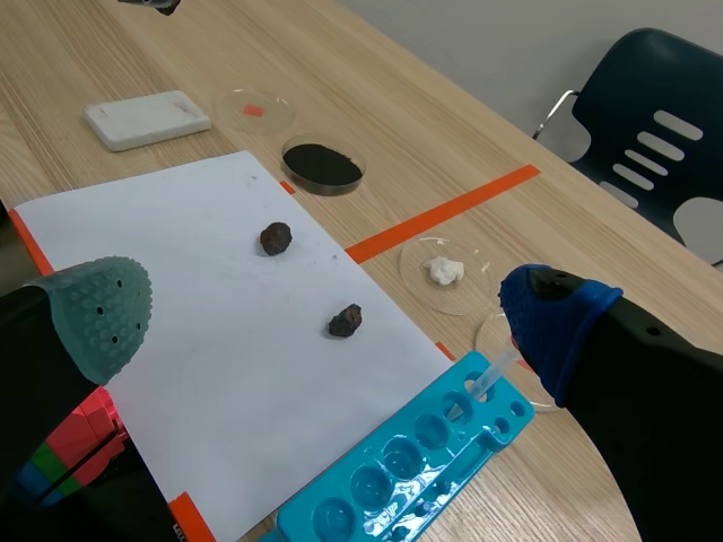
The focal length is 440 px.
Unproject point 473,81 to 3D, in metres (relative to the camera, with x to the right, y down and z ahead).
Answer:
(0.292, -0.520, 1.222)

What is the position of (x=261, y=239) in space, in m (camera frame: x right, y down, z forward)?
(-0.090, -0.024, 0.373)

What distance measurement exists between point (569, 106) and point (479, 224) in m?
0.864

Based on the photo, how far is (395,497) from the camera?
8.22 inches

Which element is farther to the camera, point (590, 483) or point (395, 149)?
point (395, 149)

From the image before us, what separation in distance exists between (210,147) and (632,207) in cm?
115.5

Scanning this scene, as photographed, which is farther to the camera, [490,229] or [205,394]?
[490,229]

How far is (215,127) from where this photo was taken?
1.540ft

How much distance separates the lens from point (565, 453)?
1.060ft

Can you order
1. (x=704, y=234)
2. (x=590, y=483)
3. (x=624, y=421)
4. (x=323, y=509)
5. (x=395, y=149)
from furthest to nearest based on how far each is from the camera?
(x=704, y=234) > (x=395, y=149) > (x=590, y=483) > (x=323, y=509) > (x=624, y=421)

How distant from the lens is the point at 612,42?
1.006 m

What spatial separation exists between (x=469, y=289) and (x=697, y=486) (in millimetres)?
344

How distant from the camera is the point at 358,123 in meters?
0.544

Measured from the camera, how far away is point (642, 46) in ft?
3.178

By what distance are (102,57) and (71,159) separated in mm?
192

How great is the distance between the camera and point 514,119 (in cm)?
123.2

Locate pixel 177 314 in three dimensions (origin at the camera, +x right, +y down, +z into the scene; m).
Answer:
(-0.138, 0.033, 0.318)

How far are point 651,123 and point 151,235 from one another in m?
1.132

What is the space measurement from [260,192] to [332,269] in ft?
0.361

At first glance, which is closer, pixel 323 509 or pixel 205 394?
pixel 323 509

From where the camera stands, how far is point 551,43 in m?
1.068

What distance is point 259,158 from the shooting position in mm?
453

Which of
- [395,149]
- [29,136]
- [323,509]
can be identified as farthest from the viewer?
[395,149]
